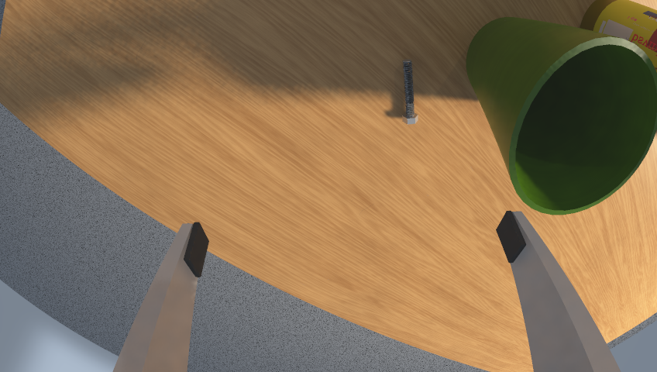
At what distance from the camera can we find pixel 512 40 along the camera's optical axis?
123 mm

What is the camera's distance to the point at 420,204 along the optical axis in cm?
26.1

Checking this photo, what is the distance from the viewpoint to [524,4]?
15.2 centimetres

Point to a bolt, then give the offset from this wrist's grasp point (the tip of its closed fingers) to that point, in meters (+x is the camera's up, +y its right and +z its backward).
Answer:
(409,94), offset (0.073, 0.041, -0.085)

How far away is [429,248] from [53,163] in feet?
5.28

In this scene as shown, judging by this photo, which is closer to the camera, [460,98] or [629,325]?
[460,98]

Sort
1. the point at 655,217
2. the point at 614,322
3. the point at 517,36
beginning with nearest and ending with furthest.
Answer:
the point at 517,36 → the point at 655,217 → the point at 614,322

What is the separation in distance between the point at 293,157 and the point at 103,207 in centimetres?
146.2

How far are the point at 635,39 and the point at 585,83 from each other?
44mm

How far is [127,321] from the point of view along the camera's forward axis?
7.005 ft

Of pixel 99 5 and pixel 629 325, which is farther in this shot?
pixel 629 325

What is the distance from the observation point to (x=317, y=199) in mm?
264

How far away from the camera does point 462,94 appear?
7.77 inches

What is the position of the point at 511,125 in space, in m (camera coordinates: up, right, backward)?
(0.023, 0.070, -0.107)

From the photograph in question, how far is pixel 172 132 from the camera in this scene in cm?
23.0

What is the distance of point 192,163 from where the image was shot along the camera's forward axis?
24.7 centimetres

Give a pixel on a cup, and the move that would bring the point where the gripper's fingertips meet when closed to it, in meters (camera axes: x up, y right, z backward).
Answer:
(570,111), offset (0.060, 0.138, -0.045)

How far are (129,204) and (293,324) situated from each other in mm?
1141

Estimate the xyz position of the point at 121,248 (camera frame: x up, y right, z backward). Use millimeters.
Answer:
(-336, -1116, -1450)
